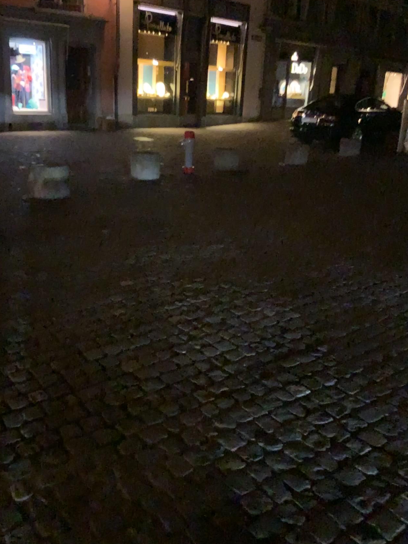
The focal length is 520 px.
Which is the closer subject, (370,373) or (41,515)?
(41,515)

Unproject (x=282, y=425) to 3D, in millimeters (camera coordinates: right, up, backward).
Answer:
(326, -633, -2187)

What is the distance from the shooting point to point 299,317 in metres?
3.18

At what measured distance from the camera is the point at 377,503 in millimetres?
1806

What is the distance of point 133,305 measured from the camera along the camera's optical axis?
10.7 feet

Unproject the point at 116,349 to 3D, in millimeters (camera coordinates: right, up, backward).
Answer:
(-457, -405, -2737)

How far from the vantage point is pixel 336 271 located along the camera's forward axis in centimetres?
399

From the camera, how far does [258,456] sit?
2.00 meters

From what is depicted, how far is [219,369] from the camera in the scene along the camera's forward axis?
2.60m

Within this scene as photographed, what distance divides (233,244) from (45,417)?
270cm

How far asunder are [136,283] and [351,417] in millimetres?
1827

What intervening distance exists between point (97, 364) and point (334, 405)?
1140 millimetres

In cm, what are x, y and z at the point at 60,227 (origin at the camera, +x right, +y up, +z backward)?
(-135, 42, -488)

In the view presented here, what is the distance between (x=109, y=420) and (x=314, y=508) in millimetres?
879

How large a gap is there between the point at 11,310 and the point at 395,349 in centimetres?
222

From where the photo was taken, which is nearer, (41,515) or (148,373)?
(41,515)

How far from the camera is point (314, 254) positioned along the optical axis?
4.37 metres

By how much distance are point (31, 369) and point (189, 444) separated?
3.07 feet

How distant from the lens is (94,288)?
11.5 ft

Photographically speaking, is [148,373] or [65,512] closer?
[65,512]

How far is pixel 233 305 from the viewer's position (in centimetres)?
332
